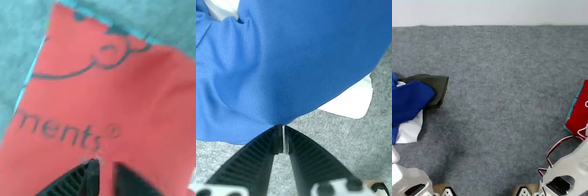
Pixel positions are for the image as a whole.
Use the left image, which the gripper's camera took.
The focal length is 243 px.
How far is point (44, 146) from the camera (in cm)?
17.8
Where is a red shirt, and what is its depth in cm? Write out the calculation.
Position in the image: (145, 104)
Edge pixels: (13, 118), (187, 188)
Apparent size = sqrt((187 - 13)^2 + (188 - 118)^2) = 188 px
Physical size ≈ 14.0 cm
Distance = focal length * physical size / apparent size = 243 * 14.0 / 188 = 18.1 cm
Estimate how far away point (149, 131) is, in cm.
19.1
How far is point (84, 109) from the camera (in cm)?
18.3
